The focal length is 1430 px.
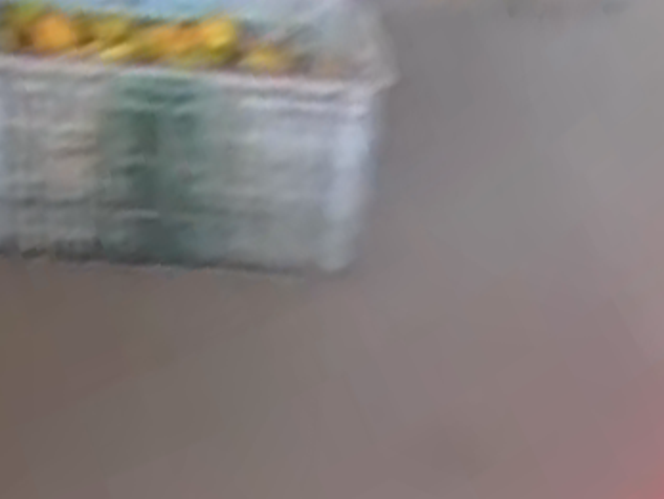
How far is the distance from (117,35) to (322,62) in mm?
283

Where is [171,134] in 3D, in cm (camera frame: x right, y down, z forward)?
(-19.7, -14.1, 174.6)

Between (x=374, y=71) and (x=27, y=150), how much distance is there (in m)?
0.446

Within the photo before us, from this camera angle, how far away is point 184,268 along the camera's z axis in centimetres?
178.1

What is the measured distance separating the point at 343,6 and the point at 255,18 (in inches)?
5.51

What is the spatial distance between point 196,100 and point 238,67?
0.290 feet

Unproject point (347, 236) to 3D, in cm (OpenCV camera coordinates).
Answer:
(1.9, -1.6, 179.0)

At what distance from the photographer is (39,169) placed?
5.668 feet

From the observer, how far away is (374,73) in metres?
1.808

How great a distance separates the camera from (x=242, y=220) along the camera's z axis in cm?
177.3

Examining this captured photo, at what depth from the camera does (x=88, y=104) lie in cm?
170.4

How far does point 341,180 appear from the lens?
178.3cm

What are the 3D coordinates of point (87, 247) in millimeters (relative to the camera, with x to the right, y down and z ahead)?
(-307, -3, 1776)

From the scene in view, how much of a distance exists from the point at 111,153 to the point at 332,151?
10.65 inches

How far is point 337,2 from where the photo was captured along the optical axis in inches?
81.09

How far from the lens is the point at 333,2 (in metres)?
2.058

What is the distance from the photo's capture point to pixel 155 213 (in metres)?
1.771

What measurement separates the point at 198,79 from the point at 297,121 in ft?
0.454
